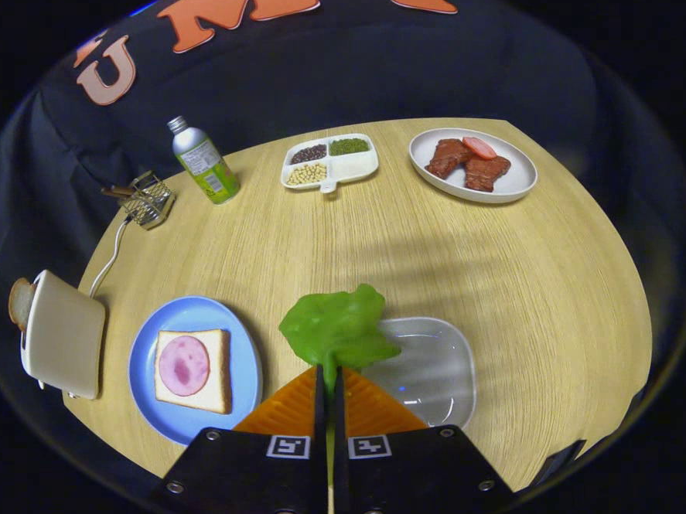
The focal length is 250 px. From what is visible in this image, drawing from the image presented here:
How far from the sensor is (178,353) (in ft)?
0.69

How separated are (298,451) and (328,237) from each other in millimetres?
276

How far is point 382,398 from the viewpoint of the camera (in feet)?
0.33

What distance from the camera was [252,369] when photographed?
207 millimetres

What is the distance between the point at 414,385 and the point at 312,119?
644 millimetres

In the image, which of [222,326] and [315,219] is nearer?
[222,326]

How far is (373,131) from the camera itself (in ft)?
1.52

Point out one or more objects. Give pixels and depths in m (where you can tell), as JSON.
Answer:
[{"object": "leafy greens", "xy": [336, 330]}, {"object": "clear glass tray", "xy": [441, 369]}, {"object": "wooden worktop", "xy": [370, 241], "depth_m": 0.295}, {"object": "blue plate", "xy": [243, 365], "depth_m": 0.213}, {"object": "toaster", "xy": [65, 335]}, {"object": "bottle", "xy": [203, 161], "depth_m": 0.333}]

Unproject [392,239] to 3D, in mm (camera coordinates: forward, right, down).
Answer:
(290, 57, -23)

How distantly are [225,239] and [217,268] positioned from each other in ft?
0.20

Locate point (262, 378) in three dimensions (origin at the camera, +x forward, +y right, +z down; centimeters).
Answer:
(19.8, -7.2, 12.7)

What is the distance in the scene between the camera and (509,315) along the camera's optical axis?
205mm

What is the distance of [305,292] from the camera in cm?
27.1

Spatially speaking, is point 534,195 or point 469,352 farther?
point 534,195

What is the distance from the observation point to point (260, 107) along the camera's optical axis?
509mm

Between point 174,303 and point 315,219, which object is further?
point 315,219

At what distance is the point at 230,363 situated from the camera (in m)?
0.22

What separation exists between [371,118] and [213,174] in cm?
40.1
